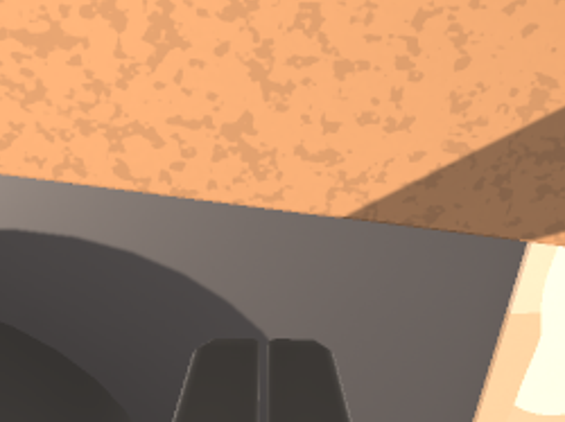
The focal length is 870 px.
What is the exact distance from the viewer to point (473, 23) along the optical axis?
8.0 cm

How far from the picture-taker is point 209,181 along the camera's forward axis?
8.9 cm

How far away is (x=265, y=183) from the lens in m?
0.09

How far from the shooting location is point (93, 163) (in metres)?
0.09

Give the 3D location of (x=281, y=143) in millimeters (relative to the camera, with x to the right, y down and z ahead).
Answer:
(0, -7, 87)

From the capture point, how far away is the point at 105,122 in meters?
0.08

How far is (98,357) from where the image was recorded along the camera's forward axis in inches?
6.42

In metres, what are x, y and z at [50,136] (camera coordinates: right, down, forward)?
(-0.023, -0.007, 0.085)

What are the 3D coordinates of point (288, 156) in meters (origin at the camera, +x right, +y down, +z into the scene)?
(0.001, -0.006, 0.088)

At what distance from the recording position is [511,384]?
0.17 m

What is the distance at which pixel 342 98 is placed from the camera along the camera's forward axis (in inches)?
3.31

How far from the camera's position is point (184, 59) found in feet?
0.27
